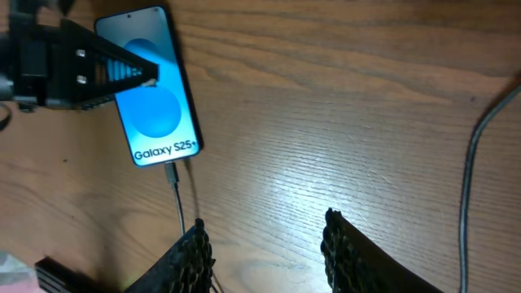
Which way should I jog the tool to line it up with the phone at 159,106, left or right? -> left
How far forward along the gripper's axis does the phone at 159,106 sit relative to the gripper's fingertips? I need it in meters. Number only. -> 0.191
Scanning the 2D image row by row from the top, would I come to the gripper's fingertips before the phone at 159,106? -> no
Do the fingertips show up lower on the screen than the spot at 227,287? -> no
